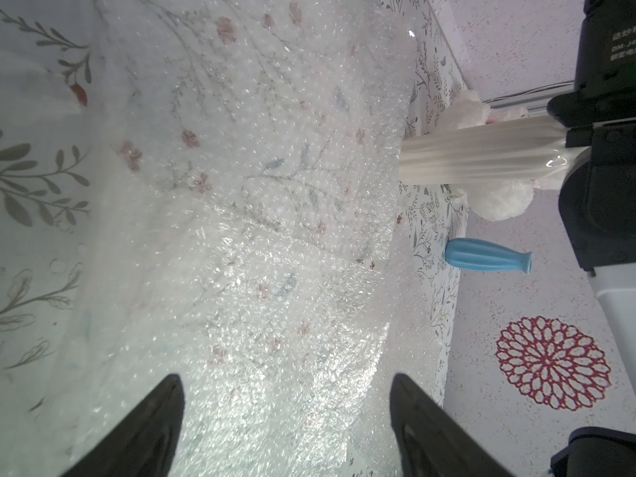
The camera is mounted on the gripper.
The smooth pale tube at pixel [516, 150] lies to the gripper's right.
Horizontally, the bubble wrap at pixel [257, 95] is offset from the gripper to the left.
Along the camera's viewing axis, the smooth pale tube at pixel [516, 150] is 26 centimetres out.
For the fingertips to be even with the bubble wrap at pixel [257, 95], the arm must advance 15 centimetres.
